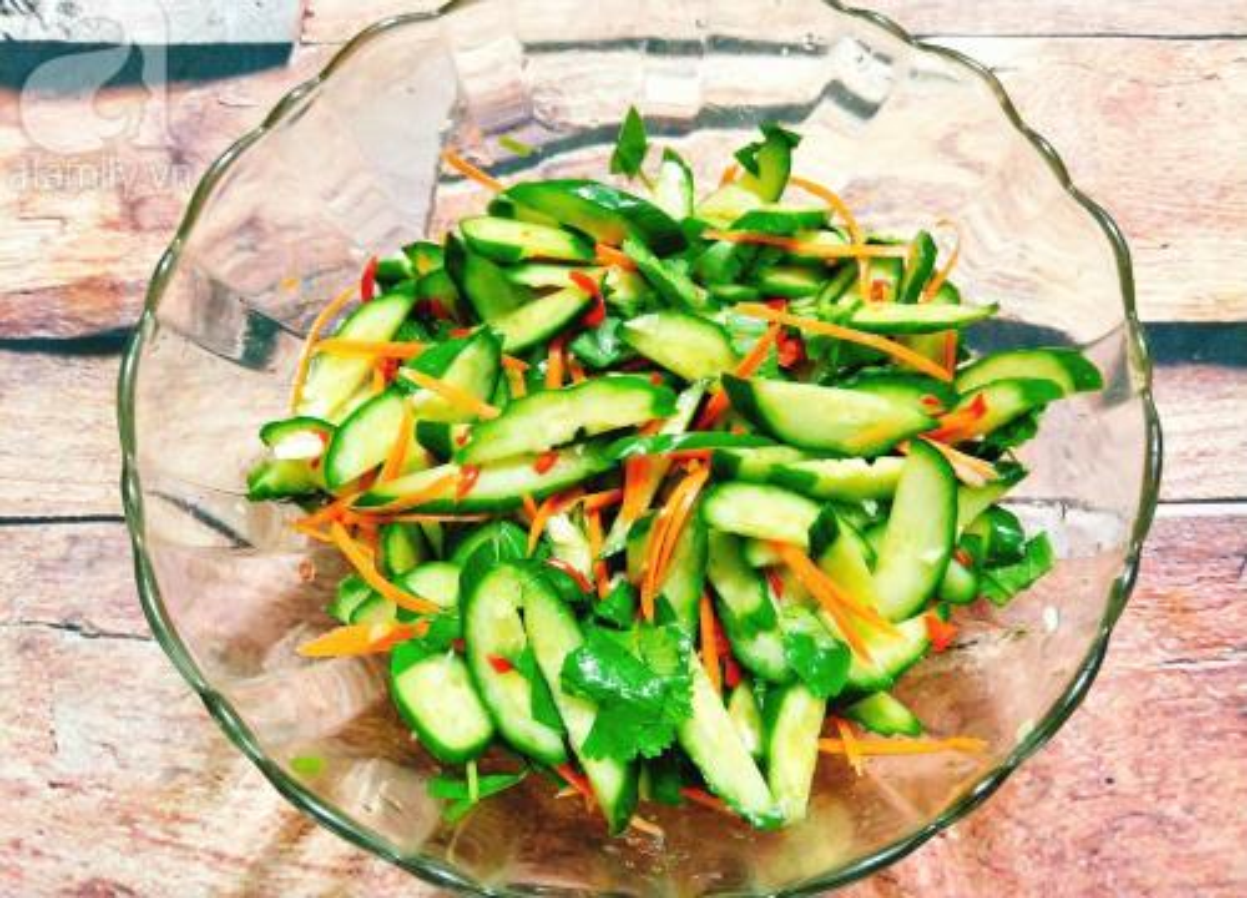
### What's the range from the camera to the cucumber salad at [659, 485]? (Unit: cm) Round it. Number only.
52

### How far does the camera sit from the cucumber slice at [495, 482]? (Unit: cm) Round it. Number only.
52

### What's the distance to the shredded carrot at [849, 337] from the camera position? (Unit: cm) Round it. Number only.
53

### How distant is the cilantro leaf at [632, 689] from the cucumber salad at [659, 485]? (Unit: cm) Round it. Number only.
5

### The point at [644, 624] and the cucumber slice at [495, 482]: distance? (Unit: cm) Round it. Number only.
5

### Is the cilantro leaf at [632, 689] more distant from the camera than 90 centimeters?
no

